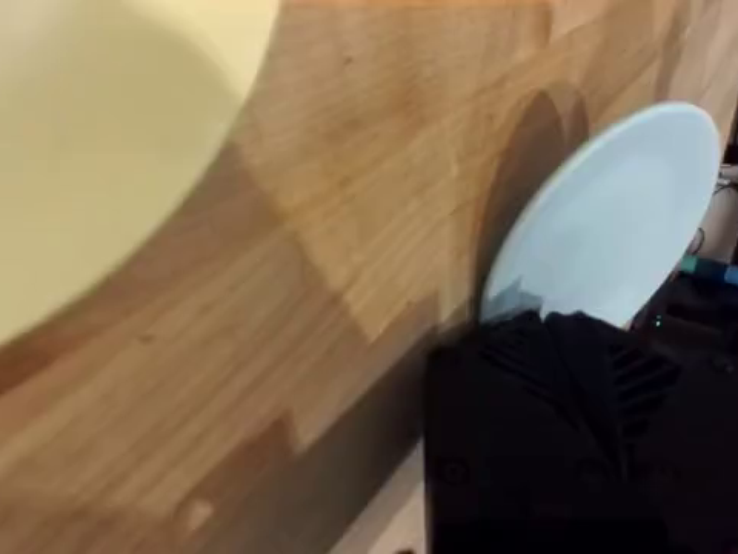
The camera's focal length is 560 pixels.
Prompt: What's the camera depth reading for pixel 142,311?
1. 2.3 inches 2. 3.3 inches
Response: 2

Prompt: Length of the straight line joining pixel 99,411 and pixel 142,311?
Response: 0.6 inches

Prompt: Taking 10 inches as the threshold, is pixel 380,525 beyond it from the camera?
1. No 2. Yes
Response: 1

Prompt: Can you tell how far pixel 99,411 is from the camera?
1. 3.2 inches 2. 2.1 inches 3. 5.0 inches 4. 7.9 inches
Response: 1

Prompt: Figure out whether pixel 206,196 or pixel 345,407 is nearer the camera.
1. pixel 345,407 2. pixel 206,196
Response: 2

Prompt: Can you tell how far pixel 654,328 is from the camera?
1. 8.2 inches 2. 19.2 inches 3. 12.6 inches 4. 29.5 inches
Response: 2

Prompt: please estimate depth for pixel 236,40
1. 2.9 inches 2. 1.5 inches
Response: 1

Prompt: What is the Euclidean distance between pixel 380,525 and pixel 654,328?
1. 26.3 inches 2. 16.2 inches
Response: 2

